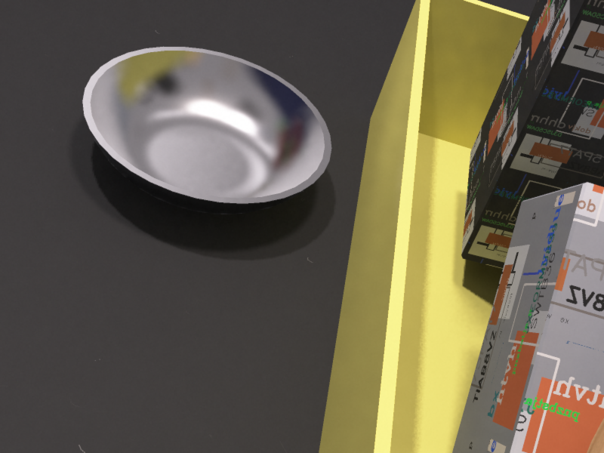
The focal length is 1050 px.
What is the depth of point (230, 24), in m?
0.538
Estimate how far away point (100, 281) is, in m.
0.381
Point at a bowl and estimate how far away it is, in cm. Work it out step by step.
Location: (205, 129)
Edge pixels: (83, 107), (329, 156)
Span in the image = sqrt((329 - 83)^2 + (156 - 107)^2) = 251 px
True span ≈ 10.0 cm
Depth = focal length * true span / span in the image = 1050 * 10.0 / 251 = 41.8 cm
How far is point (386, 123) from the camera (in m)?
0.436
